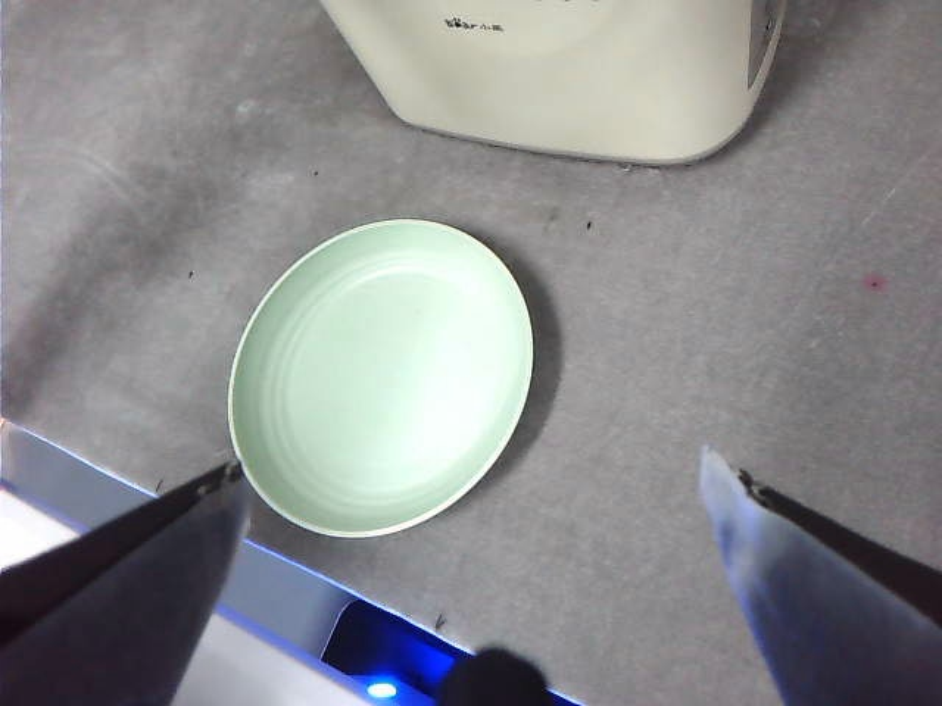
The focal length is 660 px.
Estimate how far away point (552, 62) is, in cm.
33.7
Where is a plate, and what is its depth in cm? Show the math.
Pixel: (383, 368)
Endpoints: (286, 518), (473, 238)
Span in the image = sqrt((473 - 286)**2 + (518 - 238)**2) = 337 px
Real span ~ 19.8 cm
Depth = focal length * real span / span in the image = 660 * 19.8 / 337 = 38.8 cm
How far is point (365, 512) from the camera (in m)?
0.377
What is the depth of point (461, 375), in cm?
39.7
